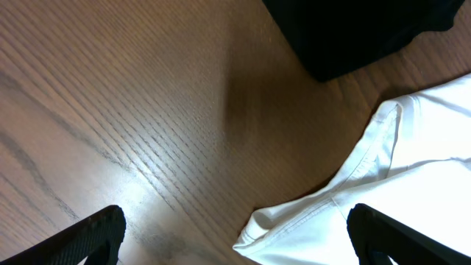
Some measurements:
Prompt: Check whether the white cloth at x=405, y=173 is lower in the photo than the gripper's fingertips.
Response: no

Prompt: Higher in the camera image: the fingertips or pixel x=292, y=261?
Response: the fingertips

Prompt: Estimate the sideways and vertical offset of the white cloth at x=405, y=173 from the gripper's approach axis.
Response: 0.155 meters to the right, then 0.058 meters down

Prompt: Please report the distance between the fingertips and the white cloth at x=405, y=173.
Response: 0.199 meters

